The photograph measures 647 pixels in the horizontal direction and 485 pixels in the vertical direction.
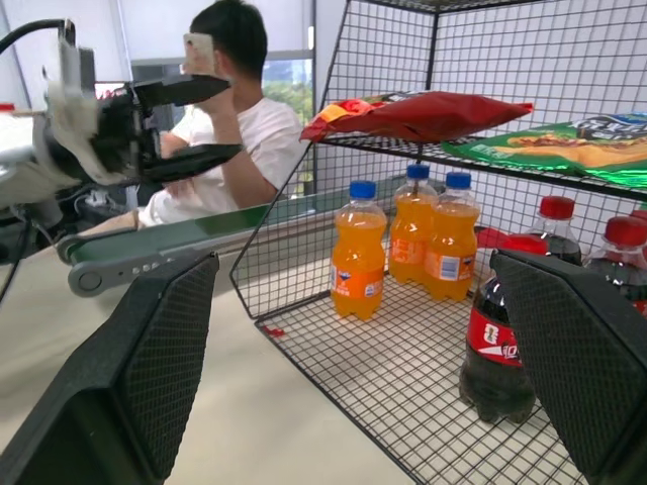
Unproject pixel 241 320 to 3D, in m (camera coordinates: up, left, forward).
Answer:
(-0.096, 0.092, 0.471)

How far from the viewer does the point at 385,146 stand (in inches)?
14.68

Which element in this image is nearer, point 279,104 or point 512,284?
point 512,284

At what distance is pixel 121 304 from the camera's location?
0.070 m

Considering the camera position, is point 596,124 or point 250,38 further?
point 250,38

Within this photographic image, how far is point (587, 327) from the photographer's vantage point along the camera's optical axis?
6.8 centimetres

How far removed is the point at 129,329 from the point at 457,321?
1.509 feet

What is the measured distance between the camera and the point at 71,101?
26.9 cm

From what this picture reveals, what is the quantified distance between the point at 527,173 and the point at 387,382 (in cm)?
23.1

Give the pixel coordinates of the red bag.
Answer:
(425, 112)

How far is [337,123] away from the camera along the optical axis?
0.340 meters

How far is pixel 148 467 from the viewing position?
64mm

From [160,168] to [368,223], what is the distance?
0.217 metres

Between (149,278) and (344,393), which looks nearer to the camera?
(149,278)

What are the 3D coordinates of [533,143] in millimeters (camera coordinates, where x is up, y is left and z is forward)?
(70, -157, 291)

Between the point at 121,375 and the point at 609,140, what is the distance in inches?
13.35

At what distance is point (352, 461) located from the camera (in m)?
0.301

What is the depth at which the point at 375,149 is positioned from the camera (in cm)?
36.5
